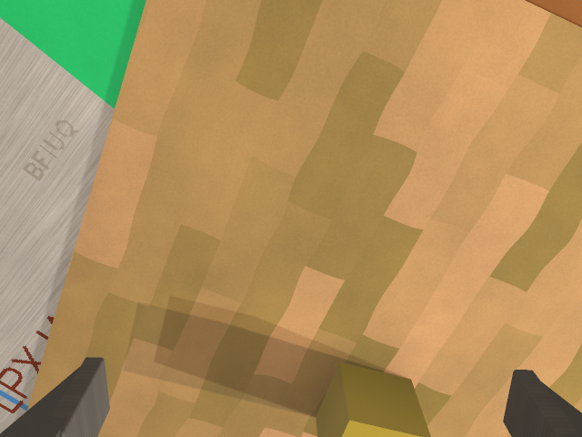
The actual distance between the block located at (x=370, y=406) and pixel (x=469, y=48) is close to 5.7 inches.
Looking through the camera, the block located at (x=370, y=406) is about 8.6 inches away.
Seen from the camera, of pixel (x=469, y=48) and pixel (x=95, y=304) the further one is pixel (x=95, y=304).
Relative to pixel (x=154, y=15), pixel (x=473, y=377) is further back by 2.7 inches.
Measured from the camera, pixel (x=114, y=186) is 8.0 inches away.
The estimated depth of pixel (x=269, y=6) from the camera is 7.0 inches.
Pixel (x=114, y=186) and pixel (x=169, y=174) sit about 0.9 inches from each other.
Pixel (x=169, y=174) sits 7.9 inches from the camera.
